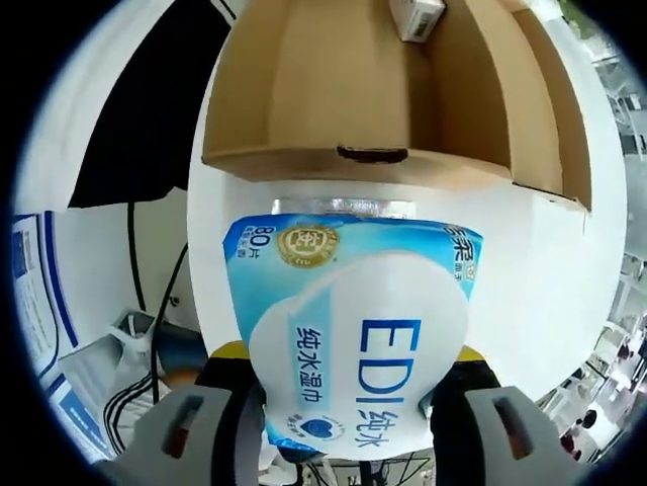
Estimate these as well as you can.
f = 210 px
- farther object (the spot at column 354, row 127 | the spot at column 449, row 249): The spot at column 354, row 127
- sensor-to-spot at column 338, row 233 distance: 6.9 cm
- camera depth of the spot at column 300, row 398: 6.4 cm
